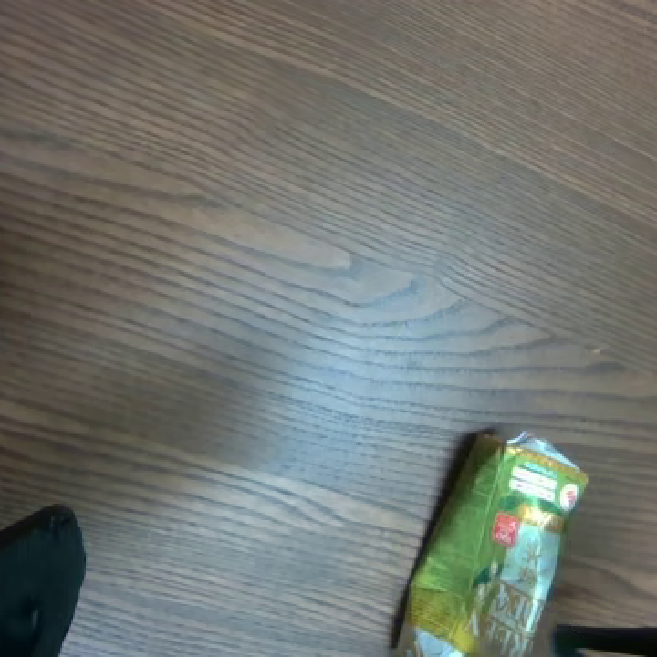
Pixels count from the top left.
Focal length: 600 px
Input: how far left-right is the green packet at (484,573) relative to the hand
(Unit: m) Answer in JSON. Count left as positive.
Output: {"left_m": -0.052}
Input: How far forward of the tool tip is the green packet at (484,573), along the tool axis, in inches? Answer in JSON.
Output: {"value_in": 5.8}
